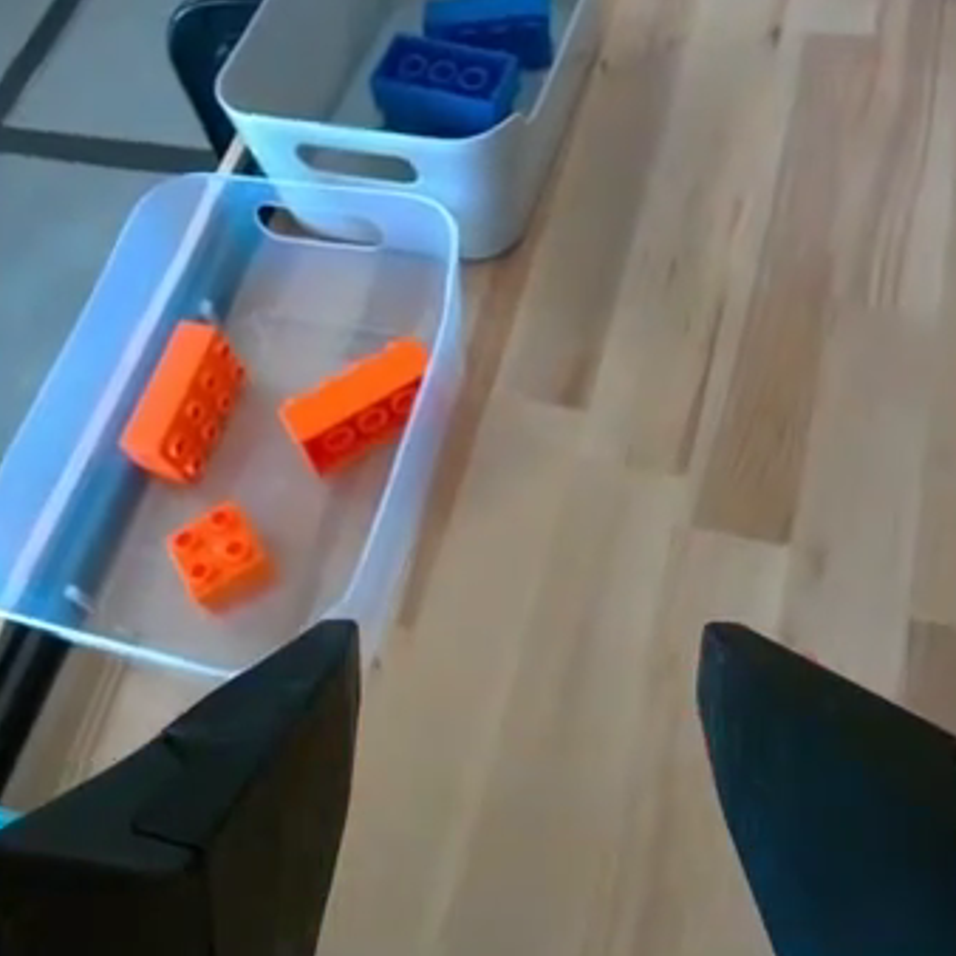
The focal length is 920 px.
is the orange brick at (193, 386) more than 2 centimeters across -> Yes.
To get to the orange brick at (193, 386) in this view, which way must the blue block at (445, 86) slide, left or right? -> Left.
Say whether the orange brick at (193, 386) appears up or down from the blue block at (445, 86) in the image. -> Down.
